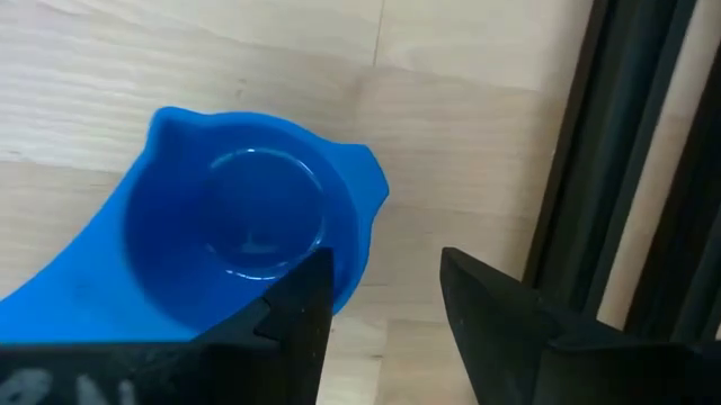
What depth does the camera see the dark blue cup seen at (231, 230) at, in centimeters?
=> Somewhere near 12.3 centimeters.
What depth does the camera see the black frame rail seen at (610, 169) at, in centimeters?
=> Somewhere near 12.9 centimeters.
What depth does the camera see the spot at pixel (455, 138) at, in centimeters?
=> Somewhere near 13.6 centimeters.
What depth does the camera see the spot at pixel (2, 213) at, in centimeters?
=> Somewhere near 12.0 centimeters.
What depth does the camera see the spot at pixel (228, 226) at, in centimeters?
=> Somewhere near 12.3 centimeters.
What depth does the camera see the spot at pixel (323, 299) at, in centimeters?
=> Somewhere near 8.5 centimeters.
